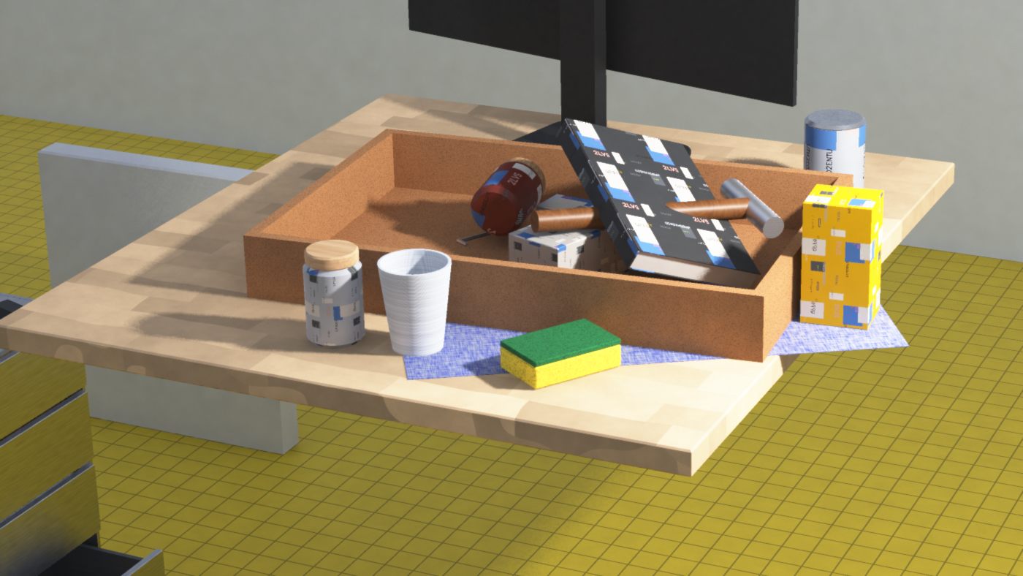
How far does the jar at (508, 196) lie from the point of view of this shot?

2.76 m

How far is it from the point at (698, 72) over to the monitor at (633, 44)?

0.10 m

Is the can at (835, 143) more than 5.2 m from where the picture was taken? Return a boolean.

false

From where this photo was taken, how far away is the monitor at (633, 44)?

3.01 m

